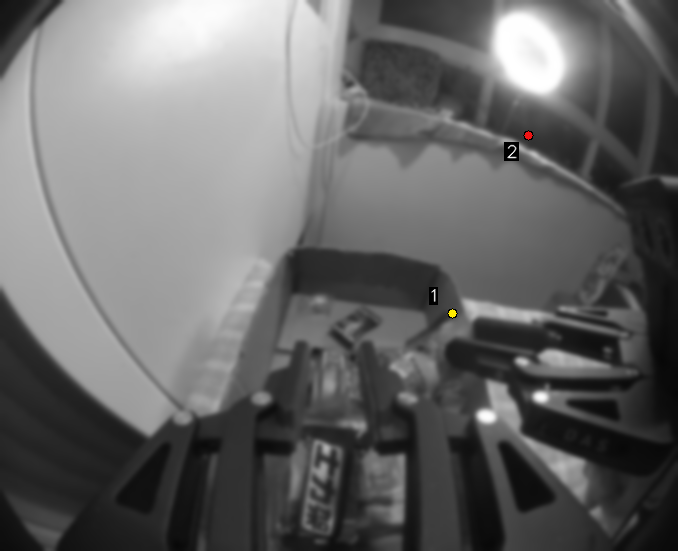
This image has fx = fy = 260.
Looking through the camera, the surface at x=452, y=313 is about 22.3 cm away.
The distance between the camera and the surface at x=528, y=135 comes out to 53.1 cm.
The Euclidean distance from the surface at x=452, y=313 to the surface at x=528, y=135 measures 73.9 cm.
